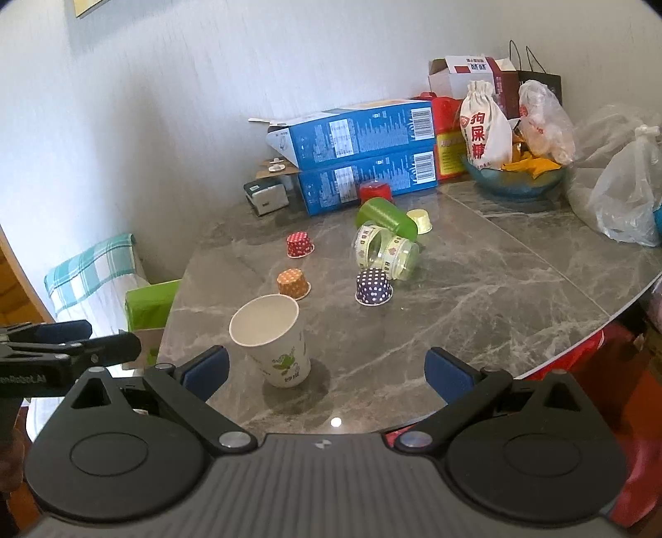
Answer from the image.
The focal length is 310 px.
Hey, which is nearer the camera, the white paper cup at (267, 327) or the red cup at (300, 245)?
The white paper cup, I think.
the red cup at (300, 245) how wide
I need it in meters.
Around 0.044 meters, I'd say.
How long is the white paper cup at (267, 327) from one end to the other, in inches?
I make the white paper cup at (267, 327) about 3.7 inches.
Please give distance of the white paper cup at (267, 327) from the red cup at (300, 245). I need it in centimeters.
I'd say 23.8 centimeters.
